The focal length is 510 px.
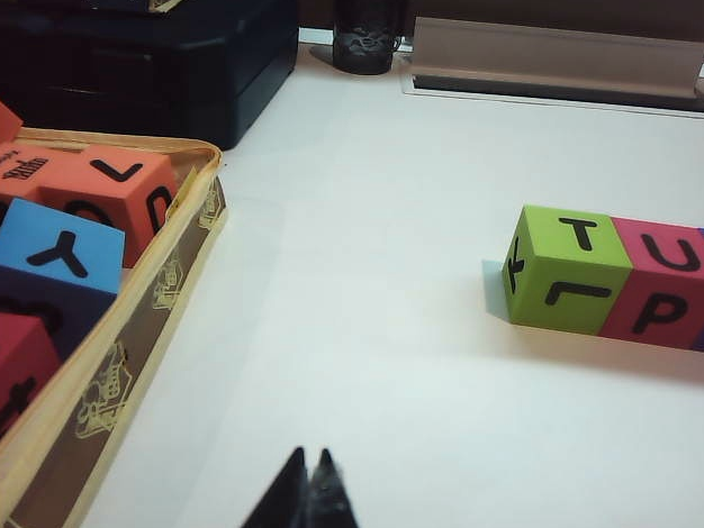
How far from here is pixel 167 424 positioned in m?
0.234

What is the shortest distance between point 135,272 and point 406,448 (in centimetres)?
15.1

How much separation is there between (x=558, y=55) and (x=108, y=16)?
0.515 meters

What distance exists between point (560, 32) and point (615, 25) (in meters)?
0.079

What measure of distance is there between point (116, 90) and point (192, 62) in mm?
65

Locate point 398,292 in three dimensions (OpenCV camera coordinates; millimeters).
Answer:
(29, 18, 312)

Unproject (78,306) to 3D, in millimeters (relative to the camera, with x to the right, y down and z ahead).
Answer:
(-121, 19, 229)

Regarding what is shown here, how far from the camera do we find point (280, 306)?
29.7cm

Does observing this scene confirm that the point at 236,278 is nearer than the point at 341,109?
Yes

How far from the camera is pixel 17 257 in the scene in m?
0.217

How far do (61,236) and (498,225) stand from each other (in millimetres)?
280

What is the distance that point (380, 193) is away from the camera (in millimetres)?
402

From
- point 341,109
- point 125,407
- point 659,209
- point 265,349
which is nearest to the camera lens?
point 125,407

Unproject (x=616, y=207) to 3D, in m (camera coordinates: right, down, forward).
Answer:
(0.213, -0.046, 0.409)

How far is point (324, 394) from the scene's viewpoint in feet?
0.822

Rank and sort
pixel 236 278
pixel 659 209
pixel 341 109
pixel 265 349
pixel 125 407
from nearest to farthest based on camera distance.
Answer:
pixel 125 407 → pixel 265 349 → pixel 236 278 → pixel 659 209 → pixel 341 109

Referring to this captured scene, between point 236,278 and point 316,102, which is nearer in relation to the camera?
point 236,278

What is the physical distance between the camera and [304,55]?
0.658 meters

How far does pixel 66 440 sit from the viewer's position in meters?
0.189

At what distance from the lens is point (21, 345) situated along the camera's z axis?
0.649 ft

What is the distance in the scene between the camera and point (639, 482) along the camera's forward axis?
22.3cm

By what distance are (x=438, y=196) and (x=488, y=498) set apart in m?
0.245

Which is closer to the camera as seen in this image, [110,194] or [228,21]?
[110,194]
